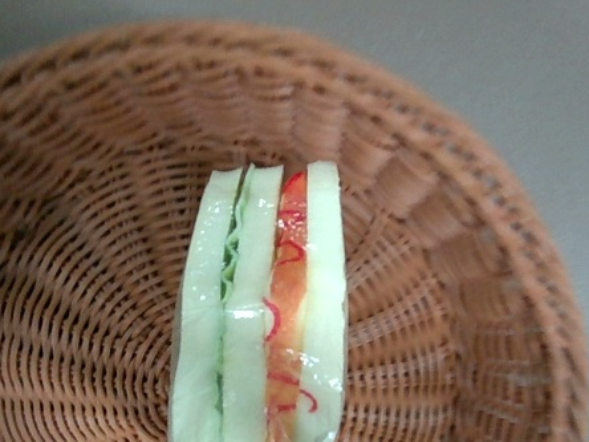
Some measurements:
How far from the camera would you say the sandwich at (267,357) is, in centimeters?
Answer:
13.2 centimeters
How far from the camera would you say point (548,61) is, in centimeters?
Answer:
22.6 centimeters
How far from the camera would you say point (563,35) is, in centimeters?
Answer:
22.4 centimeters
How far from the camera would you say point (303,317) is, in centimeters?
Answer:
13.7 centimeters
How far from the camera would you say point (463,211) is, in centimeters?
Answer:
18.6 centimeters
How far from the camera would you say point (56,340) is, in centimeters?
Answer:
22.9 centimeters
